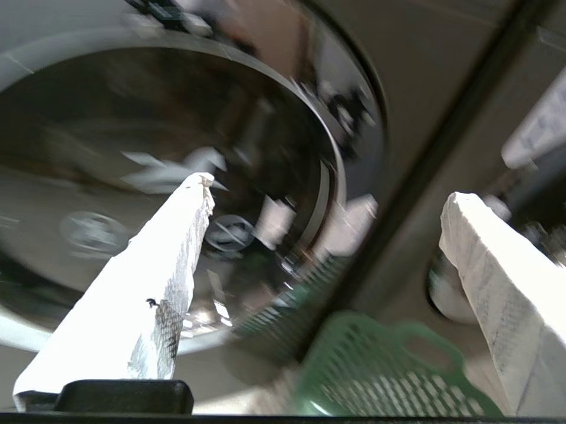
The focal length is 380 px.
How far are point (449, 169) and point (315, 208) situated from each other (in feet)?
0.67

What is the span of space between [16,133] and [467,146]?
50.4 centimetres

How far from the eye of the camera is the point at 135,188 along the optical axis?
391 mm

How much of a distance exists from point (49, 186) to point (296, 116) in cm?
24.4

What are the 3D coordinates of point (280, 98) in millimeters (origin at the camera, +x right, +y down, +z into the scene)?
(-2, -110, 373)

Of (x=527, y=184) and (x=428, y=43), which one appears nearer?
(x=428, y=43)

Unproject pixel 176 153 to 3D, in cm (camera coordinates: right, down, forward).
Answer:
(-10.4, -5.7, 37.9)

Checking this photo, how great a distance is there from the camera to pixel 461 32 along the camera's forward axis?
383 millimetres

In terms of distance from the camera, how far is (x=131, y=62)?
307 mm

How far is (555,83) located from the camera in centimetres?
44.6

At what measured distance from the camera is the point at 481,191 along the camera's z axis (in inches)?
21.20

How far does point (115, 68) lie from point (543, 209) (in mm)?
673

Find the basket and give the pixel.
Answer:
[381, 365]

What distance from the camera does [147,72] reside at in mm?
316

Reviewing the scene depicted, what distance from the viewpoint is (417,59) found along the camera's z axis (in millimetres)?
389

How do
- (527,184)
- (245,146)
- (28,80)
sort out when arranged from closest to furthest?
(28,80)
(245,146)
(527,184)

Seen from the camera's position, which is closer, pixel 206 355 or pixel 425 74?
pixel 425 74

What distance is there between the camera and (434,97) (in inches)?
17.15
